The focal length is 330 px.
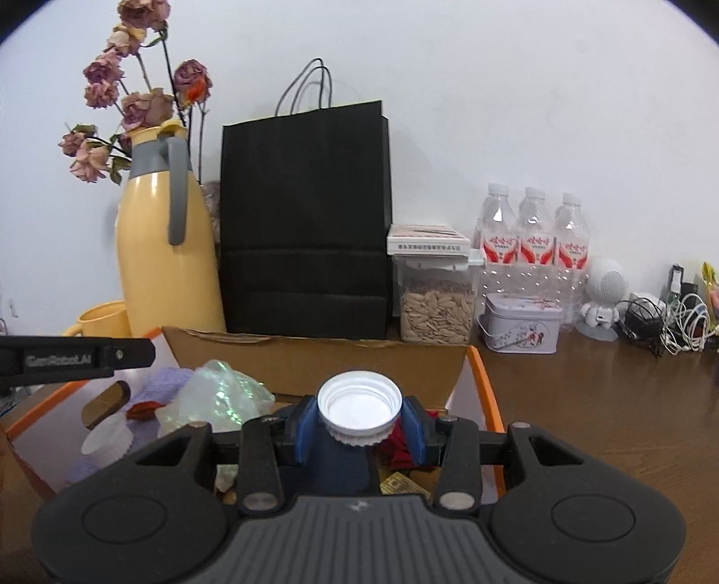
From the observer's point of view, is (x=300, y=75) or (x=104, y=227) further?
(x=104, y=227)

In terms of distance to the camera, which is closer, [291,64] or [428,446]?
[428,446]

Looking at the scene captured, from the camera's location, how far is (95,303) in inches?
27.76

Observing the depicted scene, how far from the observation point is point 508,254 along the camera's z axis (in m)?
0.45

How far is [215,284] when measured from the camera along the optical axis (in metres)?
0.41

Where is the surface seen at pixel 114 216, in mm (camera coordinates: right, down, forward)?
(-588, -258, 608)

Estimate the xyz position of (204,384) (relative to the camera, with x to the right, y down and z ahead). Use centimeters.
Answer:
(-8.1, 3.2, 15.9)

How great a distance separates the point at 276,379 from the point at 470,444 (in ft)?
0.87

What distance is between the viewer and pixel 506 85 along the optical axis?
399mm

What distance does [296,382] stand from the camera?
12.41 inches

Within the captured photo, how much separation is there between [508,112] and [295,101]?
0.35m

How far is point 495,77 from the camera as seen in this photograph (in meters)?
0.40

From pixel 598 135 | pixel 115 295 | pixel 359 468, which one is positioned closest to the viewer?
pixel 359 468

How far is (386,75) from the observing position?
1.411 ft

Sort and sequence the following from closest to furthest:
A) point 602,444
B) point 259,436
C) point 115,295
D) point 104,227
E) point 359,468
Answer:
point 259,436 → point 359,468 → point 602,444 → point 104,227 → point 115,295

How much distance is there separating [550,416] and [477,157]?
15.51 inches

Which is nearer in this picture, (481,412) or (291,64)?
(481,412)

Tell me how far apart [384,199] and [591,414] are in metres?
0.34

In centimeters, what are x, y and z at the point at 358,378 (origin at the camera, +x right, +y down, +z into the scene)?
(-0.1, 2.3, 14.3)

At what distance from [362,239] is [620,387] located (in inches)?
15.05

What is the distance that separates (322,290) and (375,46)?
42.3cm

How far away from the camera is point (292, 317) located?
0.48 m

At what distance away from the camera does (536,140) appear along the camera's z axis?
0.42m
